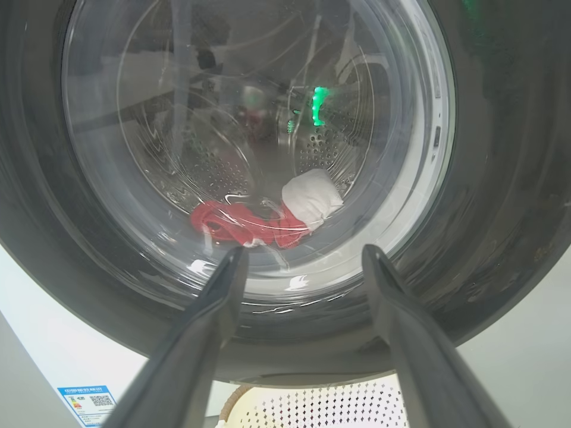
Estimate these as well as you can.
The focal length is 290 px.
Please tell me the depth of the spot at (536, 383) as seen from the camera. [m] approx. 0.497m
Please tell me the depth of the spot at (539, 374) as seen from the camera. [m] approx. 0.512m
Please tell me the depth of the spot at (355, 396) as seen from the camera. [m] approx. 0.434m
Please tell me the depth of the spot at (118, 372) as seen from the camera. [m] approx. 0.389m
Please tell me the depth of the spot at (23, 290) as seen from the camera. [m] approx. 0.316m
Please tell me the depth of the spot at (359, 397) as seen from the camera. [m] approx. 0.435m
